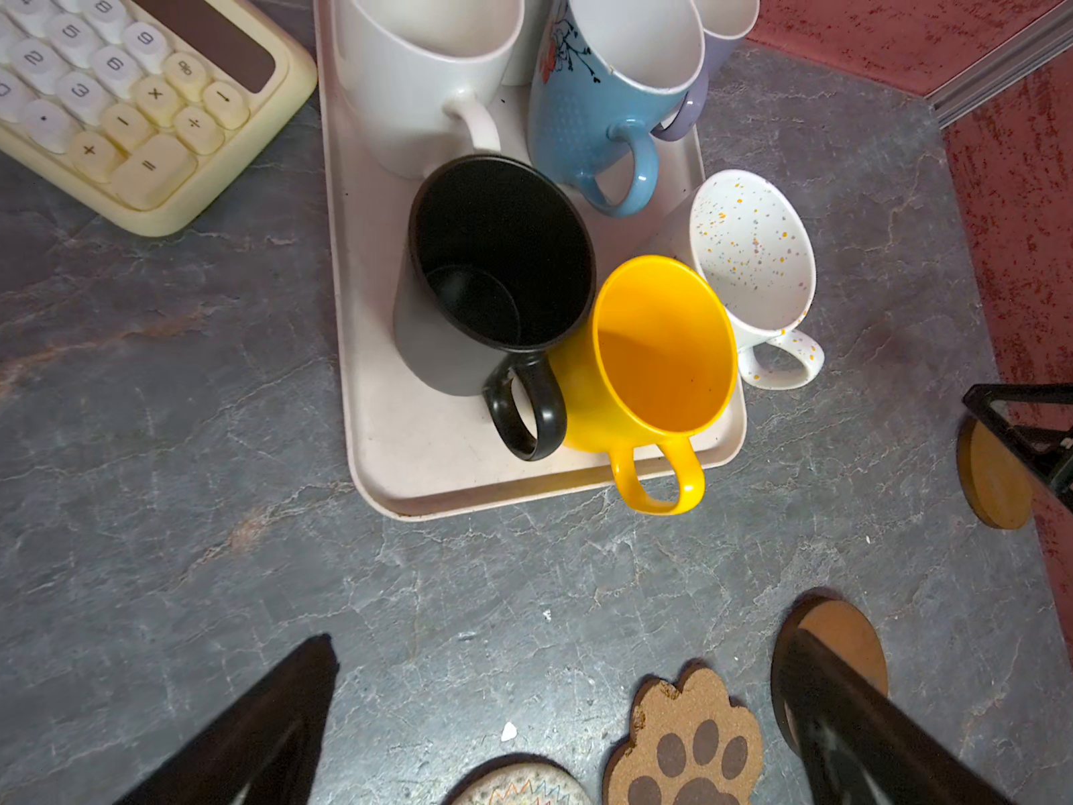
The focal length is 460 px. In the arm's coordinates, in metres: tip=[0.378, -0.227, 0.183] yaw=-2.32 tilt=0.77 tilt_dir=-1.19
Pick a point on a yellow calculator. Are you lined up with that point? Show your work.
Yellow calculator: at (107, 91)
Spot straight below the gripper: (433, 564)
Offset right in the picture: about -0.160 m
Offset up in the picture: about 0.205 m
Picture right, in the arm's axes = (cos(yaw), sin(yaw)) = (cos(-2.32), sin(-2.32)) = (-0.681, -0.732)
Picture up, in the arm's axes = (-sin(yaw), cos(yaw)) = (0.732, -0.681)
Move = offset right * picture right + offset up * picture up = -0.160 * (-0.681, -0.732) + 0.205 * (0.732, -0.681) = (0.259, -0.022) m
Target = tip + move = (0.378, -0.227) + (0.259, -0.022) = (0.637, -0.249) m
Distance to move = sqrt(0.259^2 + (-0.022)^2) = 0.260 m
Lined up (within 0.02 m)? 0.260 >= 0.02, so no
